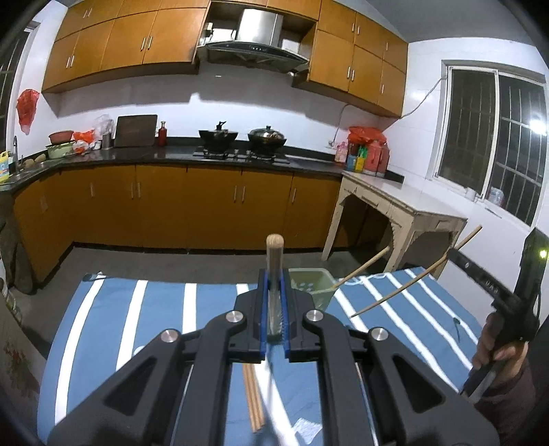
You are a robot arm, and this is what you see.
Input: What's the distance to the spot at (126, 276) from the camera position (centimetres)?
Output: around 121.2 cm
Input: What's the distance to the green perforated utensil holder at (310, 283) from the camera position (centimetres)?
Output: around 41.1 cm
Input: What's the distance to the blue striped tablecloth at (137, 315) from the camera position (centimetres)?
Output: around 36.2 cm
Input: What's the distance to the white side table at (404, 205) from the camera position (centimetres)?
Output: around 97.2 cm
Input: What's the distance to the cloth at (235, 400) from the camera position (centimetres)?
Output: around 25.7 cm
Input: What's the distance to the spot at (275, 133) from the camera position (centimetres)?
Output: around 155.8 cm
